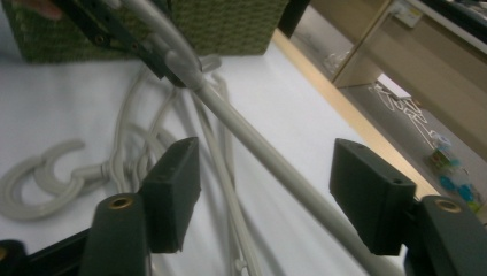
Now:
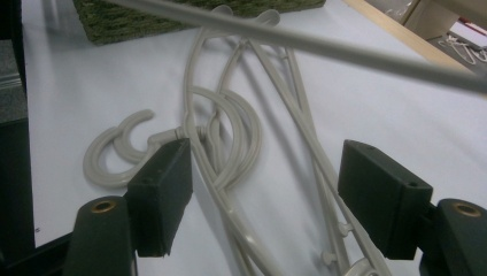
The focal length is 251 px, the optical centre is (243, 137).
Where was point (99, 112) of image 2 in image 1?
[22, 138]
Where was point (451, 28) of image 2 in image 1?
[378, 78]
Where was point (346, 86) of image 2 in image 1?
[269, 134]
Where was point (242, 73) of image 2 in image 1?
[177, 114]
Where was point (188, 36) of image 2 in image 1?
[132, 67]
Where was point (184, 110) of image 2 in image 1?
[114, 145]
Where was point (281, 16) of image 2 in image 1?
[224, 61]
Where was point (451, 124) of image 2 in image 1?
hidden
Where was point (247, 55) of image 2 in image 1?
[186, 95]
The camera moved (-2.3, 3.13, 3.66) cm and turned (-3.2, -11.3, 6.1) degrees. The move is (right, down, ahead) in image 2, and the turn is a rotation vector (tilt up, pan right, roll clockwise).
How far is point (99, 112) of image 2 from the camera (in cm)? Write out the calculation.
Match in image 1: (22, 138)
Lens distortion: small
With the camera's turn undone = (22, 138) rotated by (3.2, 11.3, -6.1) degrees = (98, 143)
Disparity in y = 143 - 112 = 31 px
Pixels from centre = 143 - 137 = 6 px
Depth = (focal length * move down - pixels from centre * move ahead) / disparity = (251 * 3.13 - 6 * 3.66) / 31 = (785.63 - 21.96) / 31 = 763.67 / 31 = 24.6 cm
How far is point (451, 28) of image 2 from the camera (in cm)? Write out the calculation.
Match in image 1: (378, 78)
Lens distortion: small
With the camera's turn undone = (378, 78) rotated by (3.2, 11.3, -6.1) degrees = (444, 34)
Disparity in x = 444 - 451 = -7 px, too small to triangulate
Depth by eye ≈ 186.3 cm
